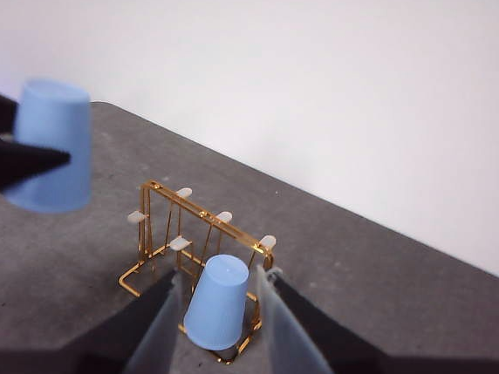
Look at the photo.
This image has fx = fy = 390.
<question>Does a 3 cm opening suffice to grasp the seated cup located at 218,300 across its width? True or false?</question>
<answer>false</answer>
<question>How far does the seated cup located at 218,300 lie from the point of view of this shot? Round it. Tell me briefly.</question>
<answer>The seated cup located at 218,300 sits 48 cm from the camera.</answer>
